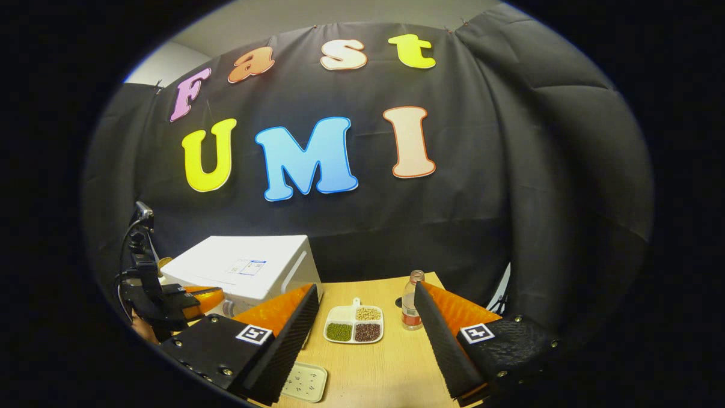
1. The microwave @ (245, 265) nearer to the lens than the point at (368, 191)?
Yes
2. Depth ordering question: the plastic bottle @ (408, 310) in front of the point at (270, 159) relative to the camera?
Yes
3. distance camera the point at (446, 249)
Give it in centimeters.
~58.0 centimeters
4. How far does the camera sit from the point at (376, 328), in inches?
~14.0 inches
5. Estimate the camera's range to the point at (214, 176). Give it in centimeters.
~54.1 centimeters
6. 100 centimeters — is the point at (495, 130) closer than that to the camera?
Yes
